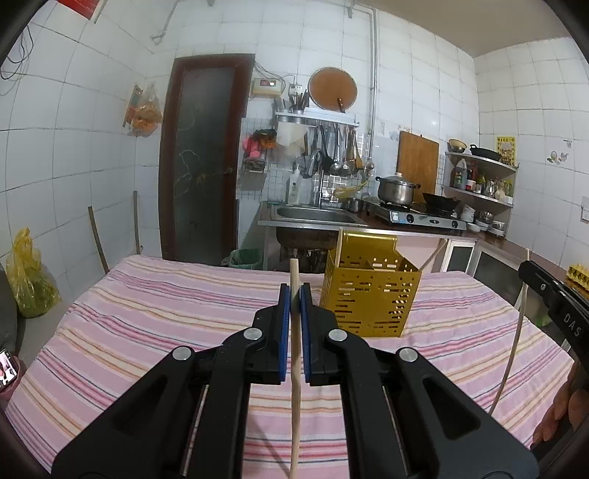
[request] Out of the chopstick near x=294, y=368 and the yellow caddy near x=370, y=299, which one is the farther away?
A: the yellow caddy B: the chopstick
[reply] A
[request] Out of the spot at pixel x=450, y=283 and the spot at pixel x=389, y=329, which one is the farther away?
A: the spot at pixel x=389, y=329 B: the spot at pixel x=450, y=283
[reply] B
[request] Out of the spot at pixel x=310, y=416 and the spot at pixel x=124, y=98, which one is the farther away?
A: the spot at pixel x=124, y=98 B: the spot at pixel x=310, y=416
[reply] A
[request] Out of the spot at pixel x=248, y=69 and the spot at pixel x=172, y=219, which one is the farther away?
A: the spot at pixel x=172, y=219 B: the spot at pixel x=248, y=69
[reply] A
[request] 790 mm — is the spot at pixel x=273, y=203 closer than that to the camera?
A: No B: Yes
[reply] A
